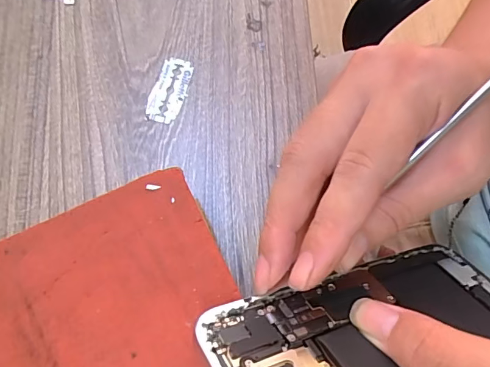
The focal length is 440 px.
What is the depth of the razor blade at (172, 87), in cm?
26.3
